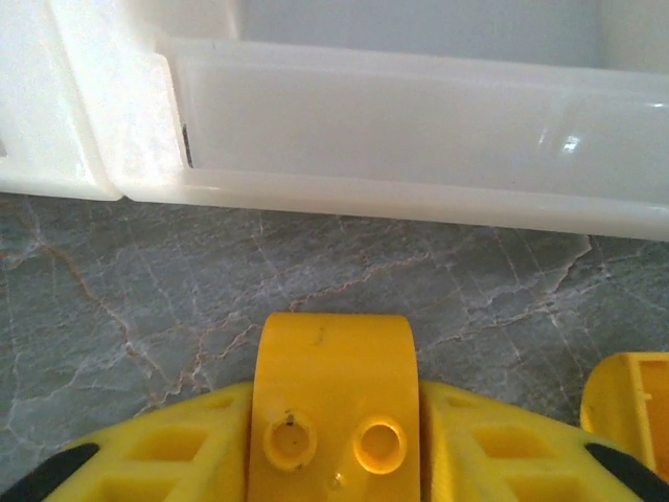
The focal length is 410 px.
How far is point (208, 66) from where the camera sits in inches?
2.42

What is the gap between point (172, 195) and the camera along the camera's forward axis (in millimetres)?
75

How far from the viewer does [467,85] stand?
0.06m

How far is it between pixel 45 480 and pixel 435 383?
6.9cm

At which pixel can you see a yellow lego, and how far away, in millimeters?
[335,397], 74 millimeters

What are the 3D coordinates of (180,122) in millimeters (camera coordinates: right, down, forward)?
(-25, -20, 65)

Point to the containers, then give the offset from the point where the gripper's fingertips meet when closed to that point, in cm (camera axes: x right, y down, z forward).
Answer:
[397, 136], offset (0.9, -5.3, -2.7)

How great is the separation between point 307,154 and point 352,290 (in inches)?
1.66

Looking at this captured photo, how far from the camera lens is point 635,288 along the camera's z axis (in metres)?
0.10

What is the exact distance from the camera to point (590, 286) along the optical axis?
0.10 meters

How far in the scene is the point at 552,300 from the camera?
0.10 metres

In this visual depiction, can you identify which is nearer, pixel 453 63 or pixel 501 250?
pixel 453 63

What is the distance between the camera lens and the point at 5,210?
0.10 metres

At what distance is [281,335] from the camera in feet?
0.27

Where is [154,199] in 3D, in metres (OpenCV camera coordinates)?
(-0.035, -0.009, 0.077)

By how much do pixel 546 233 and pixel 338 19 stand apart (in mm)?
81

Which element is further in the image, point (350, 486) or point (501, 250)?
point (501, 250)

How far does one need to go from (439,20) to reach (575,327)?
9.0 centimetres
